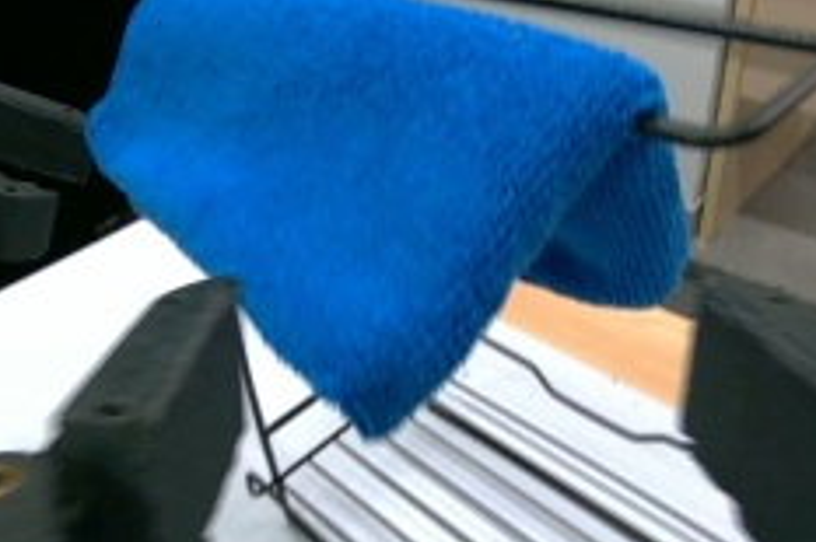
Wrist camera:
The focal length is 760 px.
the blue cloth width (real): 8.2 cm.
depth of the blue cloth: 15.3 cm.
